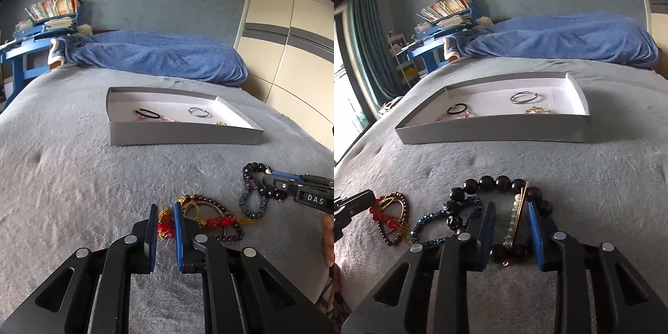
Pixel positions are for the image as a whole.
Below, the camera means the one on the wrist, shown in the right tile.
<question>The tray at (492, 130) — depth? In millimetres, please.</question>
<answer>The depth is 184 millimetres.</answer>
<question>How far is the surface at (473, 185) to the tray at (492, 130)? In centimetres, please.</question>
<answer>7.6 centimetres</answer>
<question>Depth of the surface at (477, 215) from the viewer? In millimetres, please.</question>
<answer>Roughly 126 millimetres from the viewpoint.</answer>
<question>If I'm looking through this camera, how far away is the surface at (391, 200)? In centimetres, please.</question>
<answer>The surface at (391, 200) sits about 16.1 centimetres away.</answer>
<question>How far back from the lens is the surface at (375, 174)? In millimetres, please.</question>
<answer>About 211 millimetres from the camera.</answer>
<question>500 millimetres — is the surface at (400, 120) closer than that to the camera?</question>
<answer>yep</answer>
